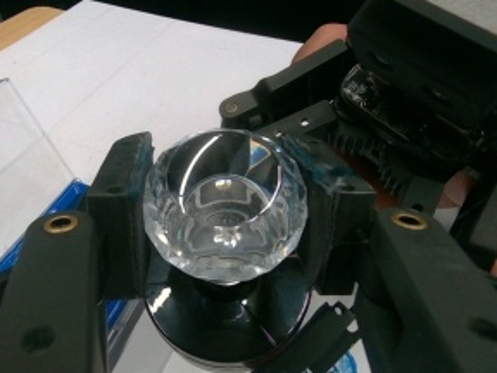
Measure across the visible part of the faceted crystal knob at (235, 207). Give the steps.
Physical size ≈ 3.8 cm
Opposite edges: (144, 207), (306, 207)
Size in the image = 306 − 144 = 162 px
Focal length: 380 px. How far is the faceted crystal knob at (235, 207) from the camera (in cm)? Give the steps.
Distance = focal length × physical size / size in the image = 380 × 3.8 / 162 = 8.9 cm
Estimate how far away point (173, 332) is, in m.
0.099
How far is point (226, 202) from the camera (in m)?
0.086
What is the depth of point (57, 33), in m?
0.477
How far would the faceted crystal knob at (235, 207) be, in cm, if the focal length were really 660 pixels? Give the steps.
Distance = focal length × physical size / size in the image = 660 × 3.8 / 162 = 15.5 cm
